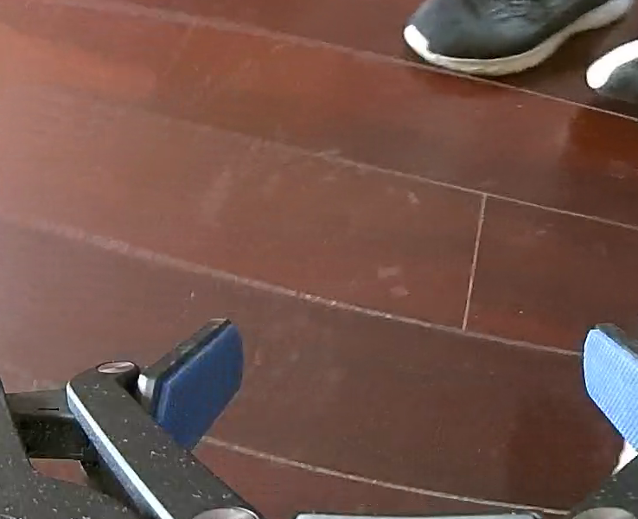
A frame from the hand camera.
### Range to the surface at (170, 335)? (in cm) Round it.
About 47 cm from the camera.

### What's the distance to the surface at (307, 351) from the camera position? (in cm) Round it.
Around 46 cm.

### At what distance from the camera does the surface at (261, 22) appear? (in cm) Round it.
It's 60 cm away.

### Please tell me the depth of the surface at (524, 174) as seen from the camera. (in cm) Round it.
The camera is 52 cm from the surface at (524, 174).

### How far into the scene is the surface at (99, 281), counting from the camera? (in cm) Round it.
Around 49 cm.

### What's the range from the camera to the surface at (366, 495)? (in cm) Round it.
It's about 42 cm away.

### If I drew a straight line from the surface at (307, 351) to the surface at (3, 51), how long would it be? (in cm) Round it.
Somewhere around 43 cm.

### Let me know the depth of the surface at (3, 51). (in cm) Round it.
Depth: 59 cm.

